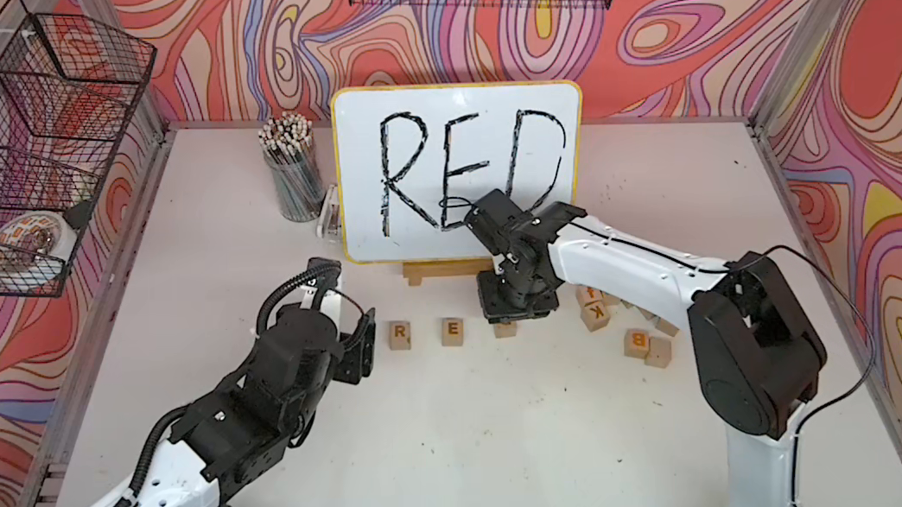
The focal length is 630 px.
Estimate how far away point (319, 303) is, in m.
0.664
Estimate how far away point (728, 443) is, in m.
0.594
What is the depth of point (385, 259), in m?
0.963
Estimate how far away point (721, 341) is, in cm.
49.7
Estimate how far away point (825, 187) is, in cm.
107.6
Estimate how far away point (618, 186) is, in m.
1.130
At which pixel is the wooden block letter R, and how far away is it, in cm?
(400, 335), 91.8 cm
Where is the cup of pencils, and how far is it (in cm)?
(288, 142), 94.7 cm
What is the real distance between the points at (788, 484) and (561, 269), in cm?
28.5
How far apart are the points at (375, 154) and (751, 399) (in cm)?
56.1
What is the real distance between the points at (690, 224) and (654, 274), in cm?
55.9
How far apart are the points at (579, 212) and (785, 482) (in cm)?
31.4
